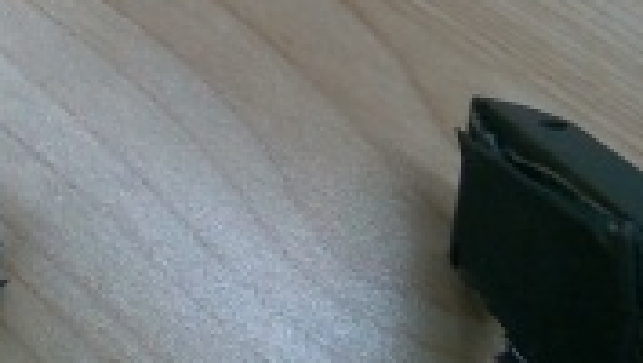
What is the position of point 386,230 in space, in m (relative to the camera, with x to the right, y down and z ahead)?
(0.009, 0.007, 0.116)

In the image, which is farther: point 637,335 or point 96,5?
point 96,5

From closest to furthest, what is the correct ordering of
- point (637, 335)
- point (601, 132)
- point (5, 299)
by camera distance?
point (637, 335), point (5, 299), point (601, 132)

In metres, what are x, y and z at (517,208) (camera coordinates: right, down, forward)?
(0.019, 0.002, 0.085)

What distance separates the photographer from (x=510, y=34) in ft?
0.43

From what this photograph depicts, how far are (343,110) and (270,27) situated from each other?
18 mm

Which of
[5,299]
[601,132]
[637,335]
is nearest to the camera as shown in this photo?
[637,335]

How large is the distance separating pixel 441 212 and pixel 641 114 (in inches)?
1.41

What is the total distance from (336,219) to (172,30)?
1.53 inches

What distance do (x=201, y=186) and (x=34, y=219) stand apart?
24 millimetres

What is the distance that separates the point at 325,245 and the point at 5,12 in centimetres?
6.2

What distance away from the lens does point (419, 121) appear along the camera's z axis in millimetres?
123

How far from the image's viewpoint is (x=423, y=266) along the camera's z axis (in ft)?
0.38

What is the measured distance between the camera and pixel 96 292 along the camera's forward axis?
105 mm

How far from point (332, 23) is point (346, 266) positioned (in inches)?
1.55

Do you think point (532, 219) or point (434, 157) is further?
point (434, 157)

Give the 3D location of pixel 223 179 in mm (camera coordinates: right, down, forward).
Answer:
(-14, 0, 114)

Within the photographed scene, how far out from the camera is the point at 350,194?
0.12 m

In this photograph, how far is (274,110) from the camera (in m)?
0.12

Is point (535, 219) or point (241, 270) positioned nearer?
point (535, 219)

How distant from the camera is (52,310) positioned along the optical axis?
0.10 m

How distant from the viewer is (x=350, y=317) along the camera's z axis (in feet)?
0.36

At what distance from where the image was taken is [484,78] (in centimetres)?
12.8
